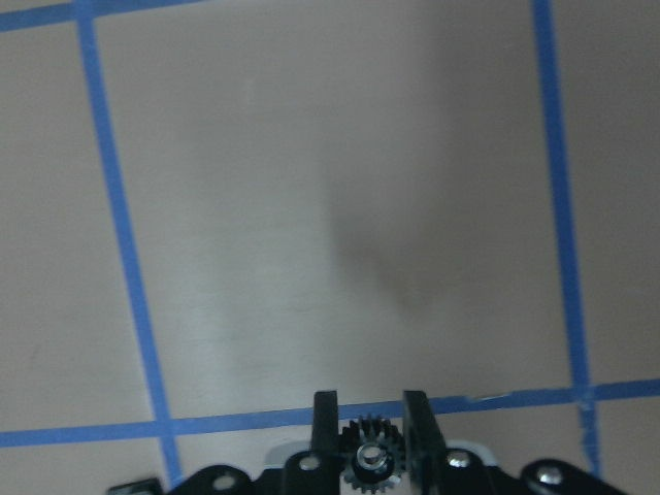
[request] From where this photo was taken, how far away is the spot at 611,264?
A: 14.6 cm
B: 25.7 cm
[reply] B
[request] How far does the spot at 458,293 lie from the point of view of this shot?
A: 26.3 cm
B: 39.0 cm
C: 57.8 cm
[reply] A
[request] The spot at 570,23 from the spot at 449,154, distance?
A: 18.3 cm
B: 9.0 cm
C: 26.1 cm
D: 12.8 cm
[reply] B
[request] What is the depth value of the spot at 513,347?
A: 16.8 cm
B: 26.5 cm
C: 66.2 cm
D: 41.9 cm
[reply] B
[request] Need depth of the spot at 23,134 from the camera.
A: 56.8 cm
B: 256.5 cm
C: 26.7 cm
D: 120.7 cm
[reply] C
